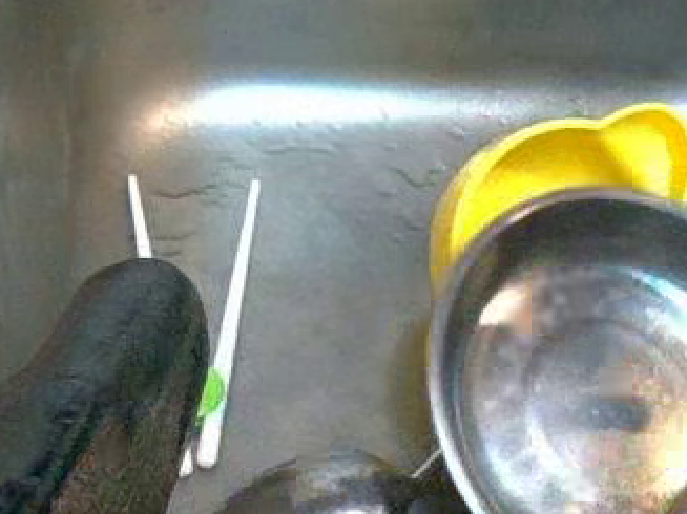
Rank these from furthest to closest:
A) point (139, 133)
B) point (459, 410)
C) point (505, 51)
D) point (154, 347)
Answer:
point (505, 51), point (139, 133), point (459, 410), point (154, 347)

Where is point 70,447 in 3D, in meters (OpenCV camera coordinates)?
(-0.022, 0.015, 0.069)

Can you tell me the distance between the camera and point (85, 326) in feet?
0.294

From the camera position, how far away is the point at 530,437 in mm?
296

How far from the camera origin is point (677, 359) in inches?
12.53

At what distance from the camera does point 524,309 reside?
320 mm

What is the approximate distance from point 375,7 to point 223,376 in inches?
7.25

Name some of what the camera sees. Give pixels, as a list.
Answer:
- spoon (324,500)

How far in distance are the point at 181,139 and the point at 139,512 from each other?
0.315m

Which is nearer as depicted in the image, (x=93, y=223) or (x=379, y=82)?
(x=93, y=223)

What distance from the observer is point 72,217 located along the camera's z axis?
1.037ft

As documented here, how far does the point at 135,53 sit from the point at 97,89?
2.6cm

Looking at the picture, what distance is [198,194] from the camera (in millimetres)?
375

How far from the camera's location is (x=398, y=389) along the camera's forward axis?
334 mm

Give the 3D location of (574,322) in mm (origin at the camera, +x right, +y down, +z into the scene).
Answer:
(88, 25, 321)

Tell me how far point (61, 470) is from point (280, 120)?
34.7 cm

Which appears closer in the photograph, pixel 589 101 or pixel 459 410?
pixel 459 410

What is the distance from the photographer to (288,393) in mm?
326
